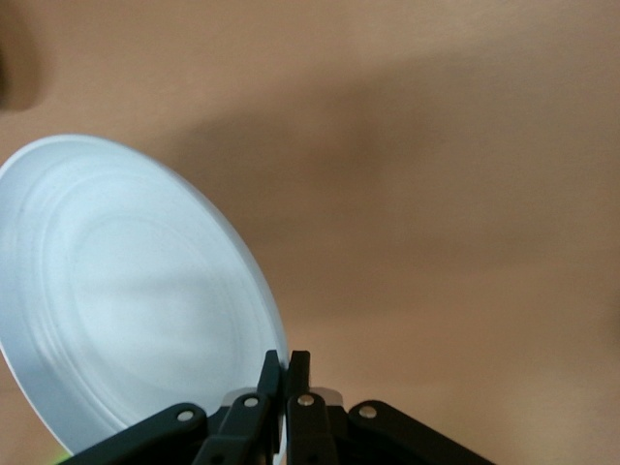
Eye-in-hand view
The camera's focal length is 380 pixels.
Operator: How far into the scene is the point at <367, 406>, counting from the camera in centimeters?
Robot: About 11.0 cm from the camera.
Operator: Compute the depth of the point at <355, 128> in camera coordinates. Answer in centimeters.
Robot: Roughly 35.6 cm from the viewpoint.
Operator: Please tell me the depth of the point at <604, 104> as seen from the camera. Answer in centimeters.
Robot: Maybe 30.3 cm.
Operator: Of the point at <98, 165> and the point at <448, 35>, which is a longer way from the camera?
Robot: The point at <448, 35> is farther.
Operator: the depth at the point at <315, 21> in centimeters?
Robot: Close to 32.5 cm.
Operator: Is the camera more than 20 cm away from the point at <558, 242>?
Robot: Yes
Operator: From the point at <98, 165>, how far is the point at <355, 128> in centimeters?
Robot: They're about 25.1 cm apart.
